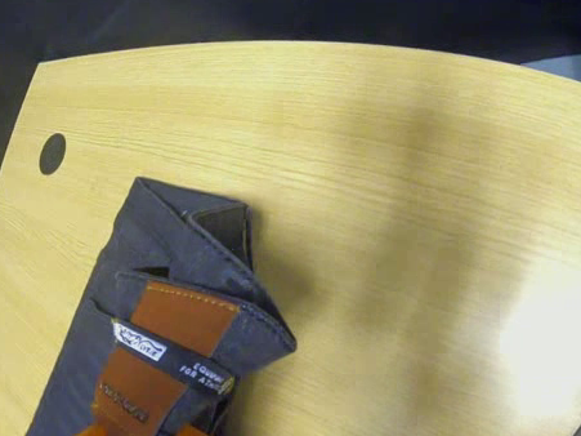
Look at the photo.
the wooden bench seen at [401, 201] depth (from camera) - 25 centimeters.
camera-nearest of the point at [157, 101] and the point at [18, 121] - The point at [157, 101].
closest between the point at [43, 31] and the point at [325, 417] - The point at [325, 417].
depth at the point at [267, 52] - 32 centimeters.
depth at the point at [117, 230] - 34 centimeters.
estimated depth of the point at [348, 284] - 25 centimeters.
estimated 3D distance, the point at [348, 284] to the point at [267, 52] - 21 centimeters.
